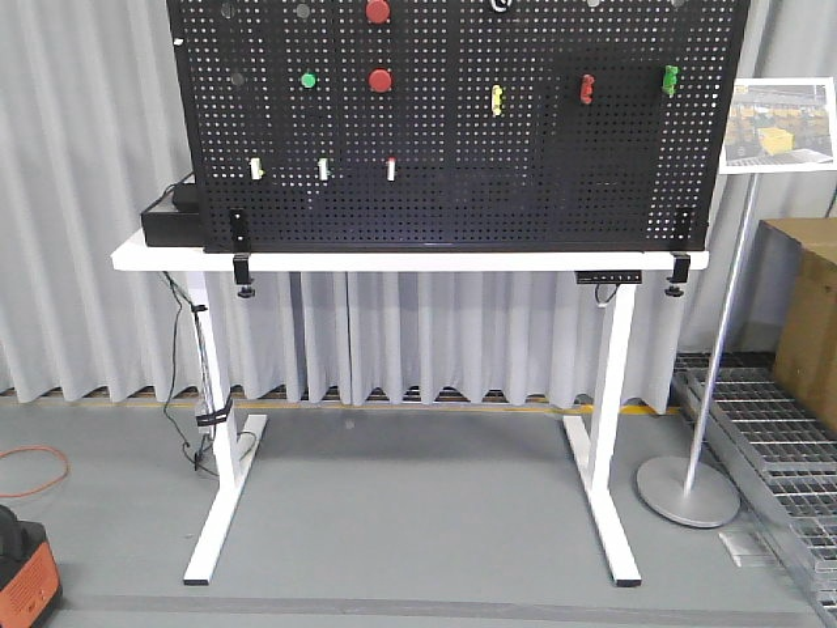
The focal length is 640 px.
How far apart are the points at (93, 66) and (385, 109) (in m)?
1.170
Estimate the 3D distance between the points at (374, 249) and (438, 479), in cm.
92.3
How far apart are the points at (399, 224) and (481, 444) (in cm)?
105.7
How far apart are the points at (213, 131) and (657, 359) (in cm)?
158.9
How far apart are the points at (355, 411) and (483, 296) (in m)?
0.593
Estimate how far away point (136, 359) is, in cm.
227.8
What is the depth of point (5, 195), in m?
2.006
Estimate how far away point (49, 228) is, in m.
2.047
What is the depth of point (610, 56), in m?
1.144
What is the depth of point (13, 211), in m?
2.010
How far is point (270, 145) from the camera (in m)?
1.190
